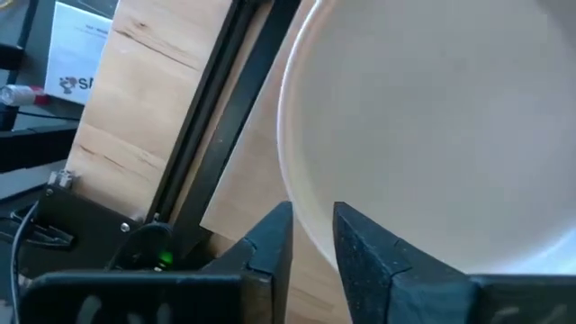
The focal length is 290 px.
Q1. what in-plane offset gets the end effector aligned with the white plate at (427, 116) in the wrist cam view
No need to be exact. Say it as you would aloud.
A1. Right: three inches, up: one inch

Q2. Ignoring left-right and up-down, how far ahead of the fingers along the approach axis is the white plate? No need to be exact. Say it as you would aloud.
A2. Three inches

